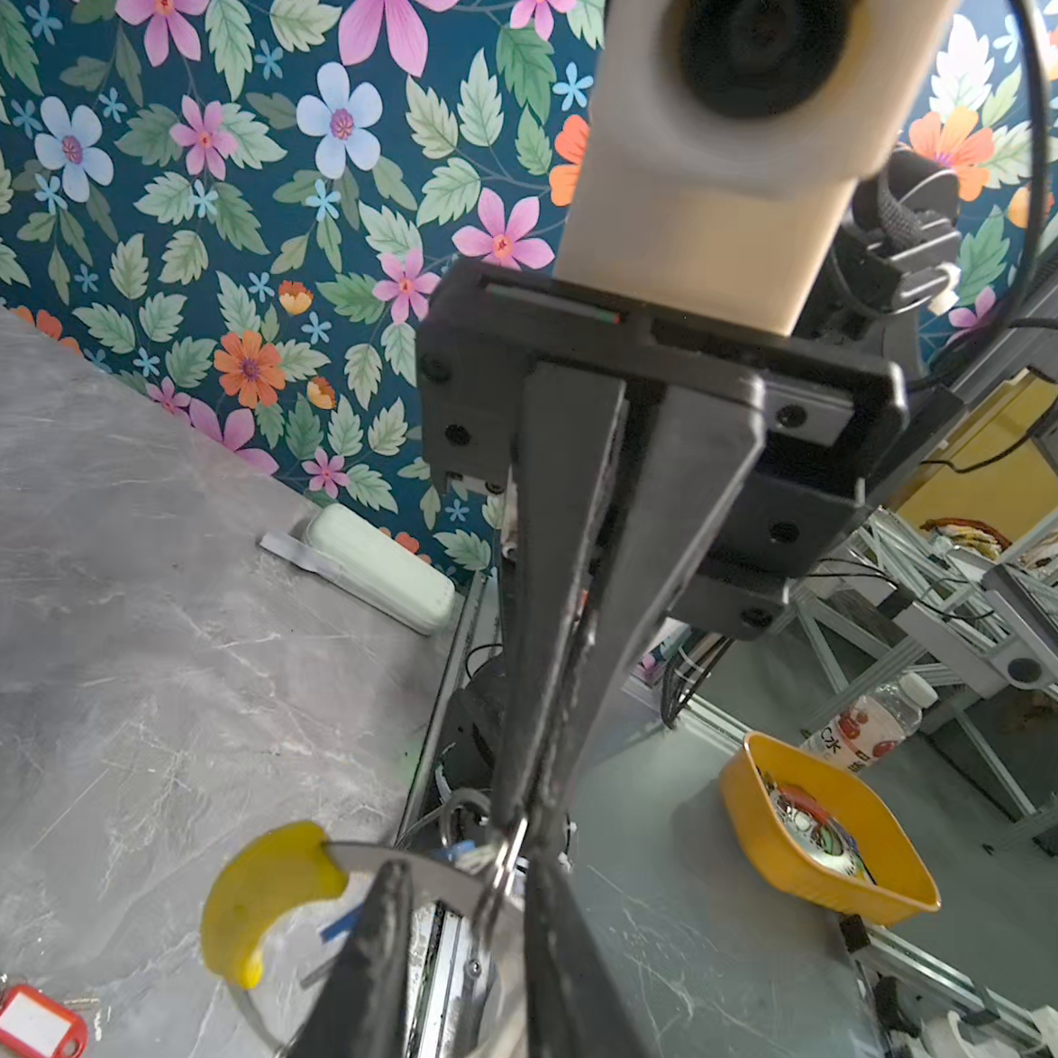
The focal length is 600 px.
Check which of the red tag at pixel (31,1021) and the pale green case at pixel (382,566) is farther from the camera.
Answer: That would be the pale green case.
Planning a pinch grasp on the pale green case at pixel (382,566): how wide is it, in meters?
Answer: About 0.071 meters, judging by the image.
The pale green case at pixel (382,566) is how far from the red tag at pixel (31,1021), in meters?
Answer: Just about 0.409 meters.
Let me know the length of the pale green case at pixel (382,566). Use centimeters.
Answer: My estimate is 18.2 centimeters.
